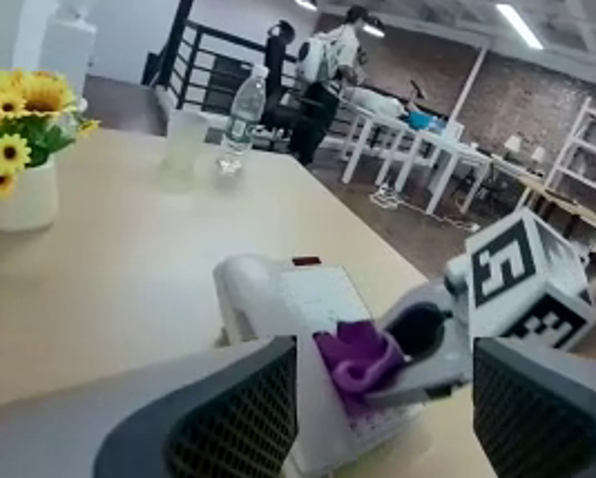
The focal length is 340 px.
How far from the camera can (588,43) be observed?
2794mm

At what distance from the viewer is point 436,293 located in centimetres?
26.9

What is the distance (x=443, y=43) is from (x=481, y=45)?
2.193ft

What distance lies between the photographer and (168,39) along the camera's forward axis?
3642 mm

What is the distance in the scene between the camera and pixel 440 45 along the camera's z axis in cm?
465.1

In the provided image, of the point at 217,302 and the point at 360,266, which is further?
the point at 360,266

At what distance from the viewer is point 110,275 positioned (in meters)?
0.378

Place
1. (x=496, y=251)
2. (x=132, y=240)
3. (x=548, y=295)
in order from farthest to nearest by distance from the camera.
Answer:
1. (x=132, y=240)
2. (x=496, y=251)
3. (x=548, y=295)

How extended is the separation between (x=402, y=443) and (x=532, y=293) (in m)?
0.221

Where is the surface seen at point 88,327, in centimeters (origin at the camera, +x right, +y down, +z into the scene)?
(-20.2, 8.7, 31.4)

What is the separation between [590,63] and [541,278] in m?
5.405

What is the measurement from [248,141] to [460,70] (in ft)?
17.125

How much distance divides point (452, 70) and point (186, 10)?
4019 mm

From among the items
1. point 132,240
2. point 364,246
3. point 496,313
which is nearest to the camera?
point 496,313

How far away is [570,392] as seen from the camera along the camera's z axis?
0.167 feet

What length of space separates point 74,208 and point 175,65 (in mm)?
4102

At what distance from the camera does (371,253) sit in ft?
2.020

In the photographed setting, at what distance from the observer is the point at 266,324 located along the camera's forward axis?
11.22 inches

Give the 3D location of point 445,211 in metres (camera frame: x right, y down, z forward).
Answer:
(1.707, -0.301, 3.663)

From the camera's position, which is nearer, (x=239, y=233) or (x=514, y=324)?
(x=514, y=324)

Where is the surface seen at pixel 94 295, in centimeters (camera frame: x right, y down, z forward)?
(-21.3, 6.3, 34.6)

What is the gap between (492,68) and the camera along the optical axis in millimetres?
4162

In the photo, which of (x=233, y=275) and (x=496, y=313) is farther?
(x=233, y=275)
